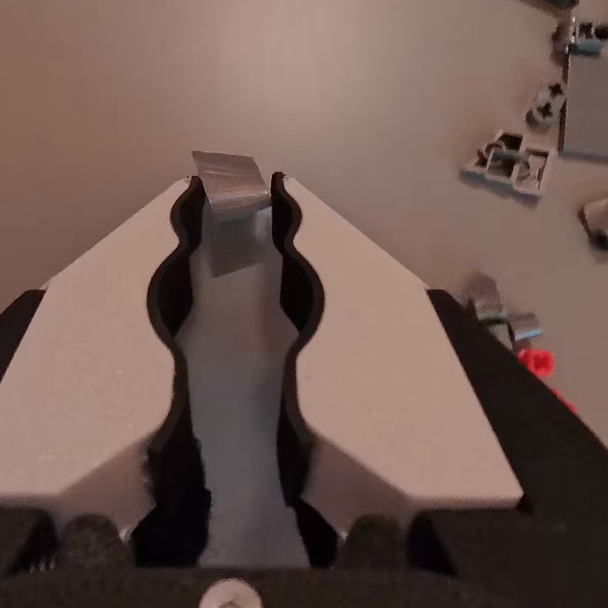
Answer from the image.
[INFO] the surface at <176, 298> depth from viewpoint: 10.2 cm
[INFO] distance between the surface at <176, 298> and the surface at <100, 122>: 8.9 cm
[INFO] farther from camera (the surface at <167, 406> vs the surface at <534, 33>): the surface at <534, 33>
